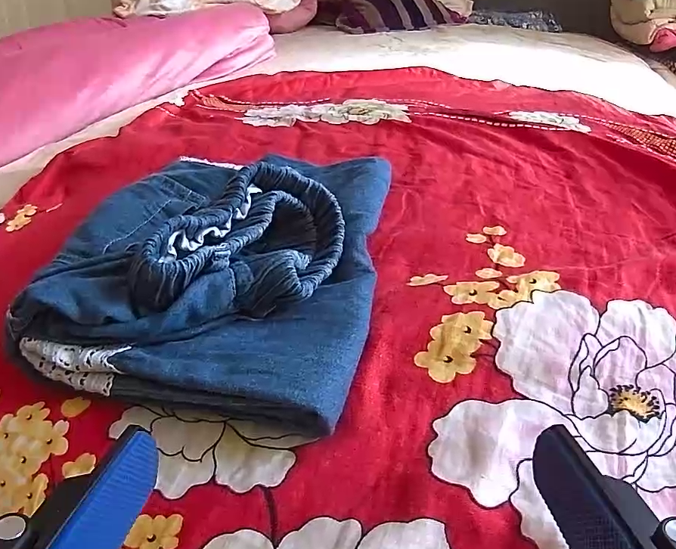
What depth does the camera see the point at (660, 351) at?
=> Approx. 0.20 metres
Give the 3D distance separating the point at (403, 534) and the point at (660, 351).
=> Approx. 0.16 metres
How much distance separates the camera from the point at (494, 480)?
=> Approx. 0.16 metres
which is deeper the point at (181, 302) or the point at (403, 534)
=> The point at (181, 302)
